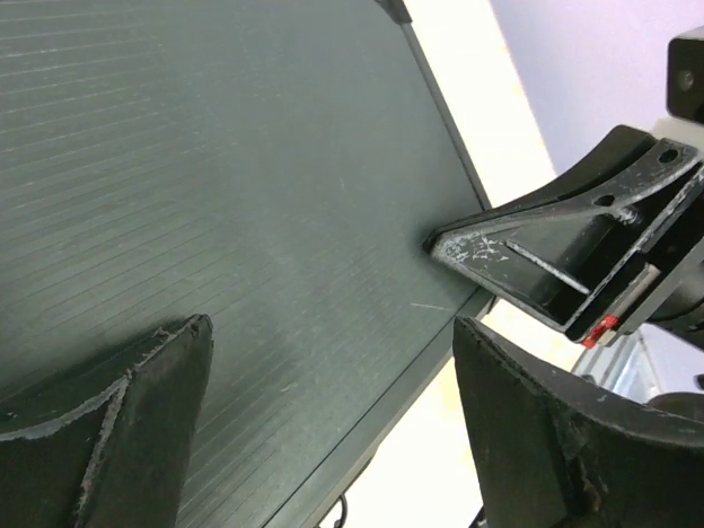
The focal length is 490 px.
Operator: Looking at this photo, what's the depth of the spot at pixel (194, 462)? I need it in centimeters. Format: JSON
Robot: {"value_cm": 14.4}
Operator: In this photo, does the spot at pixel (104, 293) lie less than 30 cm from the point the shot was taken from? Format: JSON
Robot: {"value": true}
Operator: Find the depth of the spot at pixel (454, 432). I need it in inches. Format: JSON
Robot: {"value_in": 15.3}
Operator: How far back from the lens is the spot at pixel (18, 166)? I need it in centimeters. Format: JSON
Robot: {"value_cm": 12.9}
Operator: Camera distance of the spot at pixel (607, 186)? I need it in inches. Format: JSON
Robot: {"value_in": 9.1}
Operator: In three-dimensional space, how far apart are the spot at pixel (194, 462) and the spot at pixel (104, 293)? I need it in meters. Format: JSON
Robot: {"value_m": 0.057}
